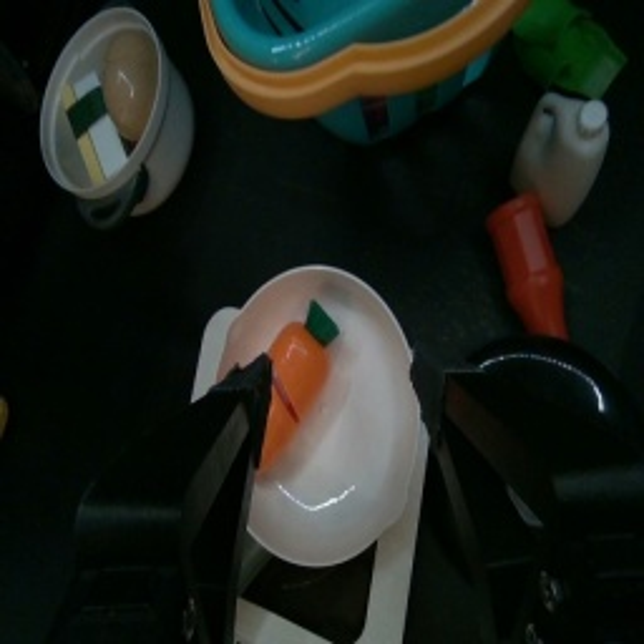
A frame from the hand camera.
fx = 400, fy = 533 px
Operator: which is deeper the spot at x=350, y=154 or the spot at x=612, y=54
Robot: The spot at x=350, y=154.
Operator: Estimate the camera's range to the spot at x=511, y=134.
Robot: 29.7 centimetres.
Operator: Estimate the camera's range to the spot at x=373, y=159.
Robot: 32.6 centimetres.
